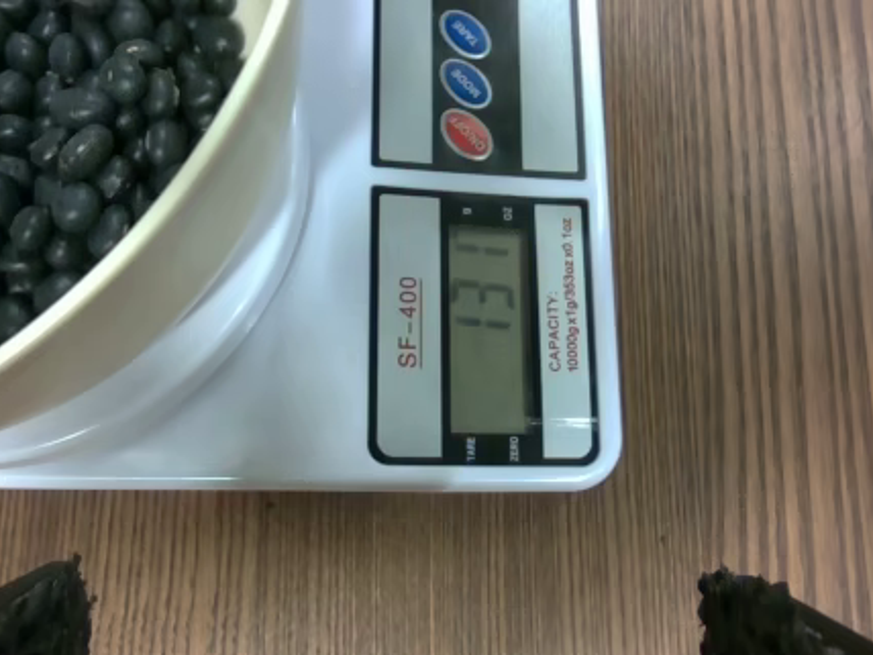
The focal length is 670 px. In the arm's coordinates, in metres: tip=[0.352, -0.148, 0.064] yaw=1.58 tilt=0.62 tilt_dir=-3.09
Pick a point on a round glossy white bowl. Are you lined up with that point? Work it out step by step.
Round glossy white bowl: at (127, 303)
Going straight down, the gripper lands at: (416, 547)
Gap right in the image ≈ -0.034 m
Gap up in the image ≈ 0.039 m
Image right, in the arm's axes = (cos(yaw), sin(yaw)) = (cos(1.58), sin(1.58)) = (-0.009, 1.000)
Image up, in the arm's axes = (-sin(yaw), cos(yaw)) = (-1.000, -0.009)
Move = gap right × image right + gap up × image up = -0.034 × (-0.009, 1.000) + 0.039 × (-1.000, -0.009) = (-0.039, -0.034) m
New position = tip + move = (0.352, -0.148) + (-0.039, -0.034) = (0.313, -0.182) m
Distance to move = √((-0.039)² + (-0.034)²) = 0.052 m
Lined up (within 0.02 m)? 0.052 ≥ 0.02, so no
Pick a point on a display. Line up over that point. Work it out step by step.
Display: at (484, 247)
Going straight down, the gripper lands at: (416, 547)
Gap right in the image ≈ 0.017 m
Gap up in the image ≈ 0.075 m
Image right, in the arm's axes = (cos(yaw), sin(yaw)) = (cos(1.58), sin(1.58)) = (-0.009, 1.000)
Image up, in the arm's axes = (-sin(yaw), cos(yaw)) = (-1.000, -0.009)
Move = gap right × image right + gap up × image up = 0.017 × (-0.009, 1.000) + 0.075 × (-1.000, -0.009) = (-0.075, 0.016) m
New position = tip + move = (0.352, -0.148) + (-0.075, 0.016) = (0.277, -0.132) m
Distance to move = √((-0.075)² + 0.016²) = 0.077 m
Lined up already (within 0.02 m)? 0.077 ≥ 0.02, so no
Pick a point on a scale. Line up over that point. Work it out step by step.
Scale: at (390, 358)
Going straight down, the gripper lands at: (416, 547)
Gap right in the image ≈ -0.007 m
Gap up in the image ≈ 0.046 m
Image right, in the arm's axes = (cos(yaw), sin(yaw)) = (cos(1.58), sin(1.58)) = (-0.009, 1.000)
Image up, in the arm's axes = (-sin(yaw), cos(yaw)) = (-1.000, -0.009)
Move = gap right × image right + gap up × image up = -0.007 × (-0.009, 1.000) + 0.046 × (-1.000, -0.009) = (-0.046, -0.007) m
New position = tip + move = (0.352, -0.148) + (-0.046, -0.007) = (0.306, -0.155) m
Distance to move = √((-0.046)² + (-0.007)²) = 0.047 m
Lined up already (within 0.02 m)? 0.047 ≥ 0.02, so no
